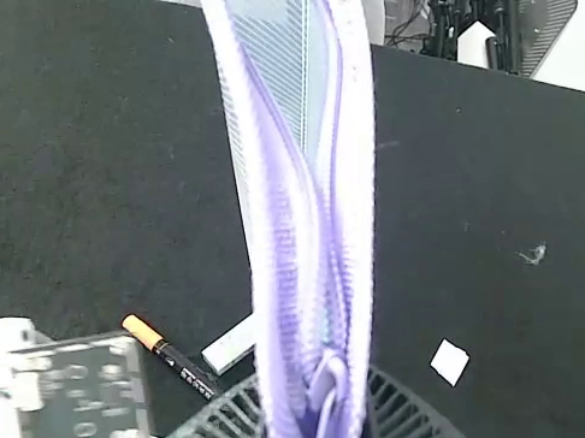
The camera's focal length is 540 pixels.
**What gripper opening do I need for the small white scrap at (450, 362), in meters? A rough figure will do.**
0.02

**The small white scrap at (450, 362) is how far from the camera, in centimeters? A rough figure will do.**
35

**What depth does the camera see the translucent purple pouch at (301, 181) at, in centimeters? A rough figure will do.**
11

